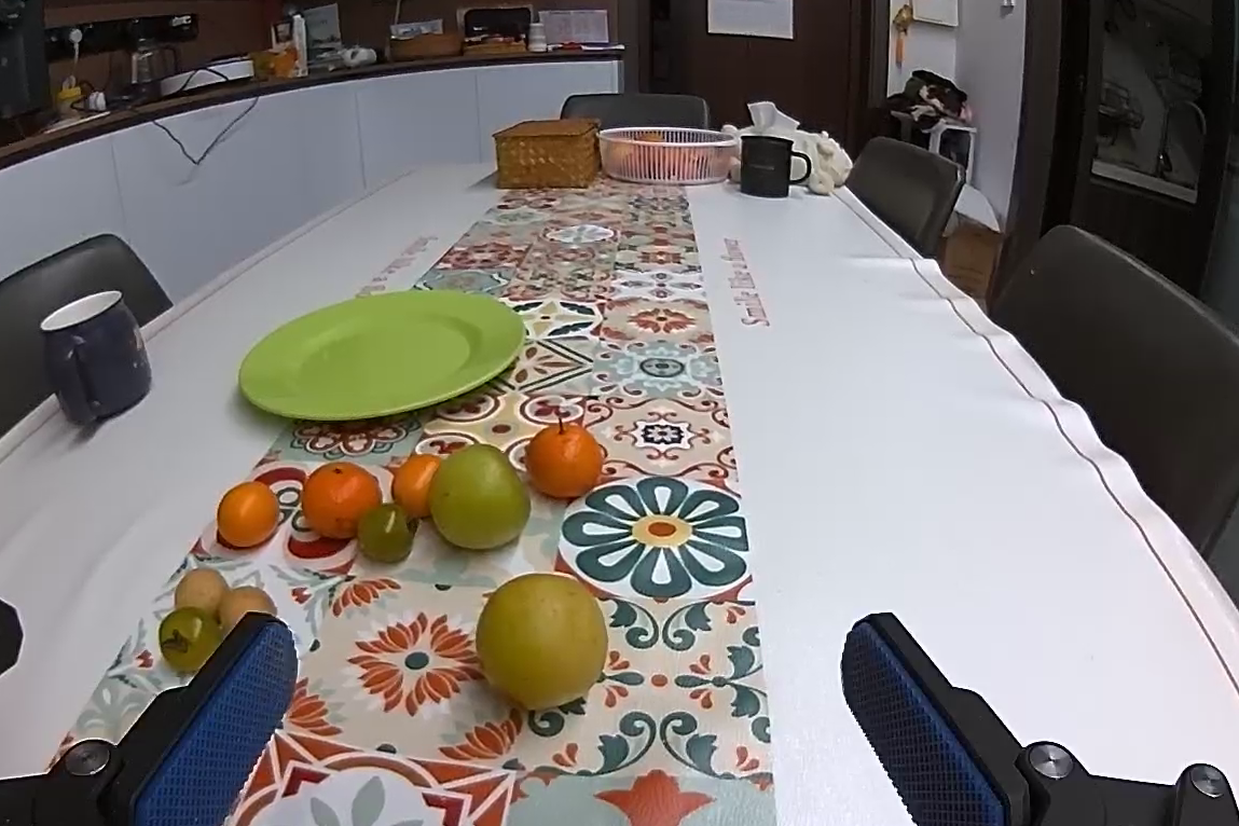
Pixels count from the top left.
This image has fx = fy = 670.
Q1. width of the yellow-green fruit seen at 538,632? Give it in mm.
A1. 46 millimeters

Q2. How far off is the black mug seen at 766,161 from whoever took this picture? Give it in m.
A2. 0.974 meters

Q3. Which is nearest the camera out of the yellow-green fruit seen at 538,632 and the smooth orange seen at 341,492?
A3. the yellow-green fruit

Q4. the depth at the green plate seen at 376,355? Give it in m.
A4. 0.502 meters

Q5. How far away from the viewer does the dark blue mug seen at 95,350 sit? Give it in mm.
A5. 415 millimeters

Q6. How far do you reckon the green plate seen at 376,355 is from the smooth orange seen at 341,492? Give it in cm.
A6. 21.3 centimeters

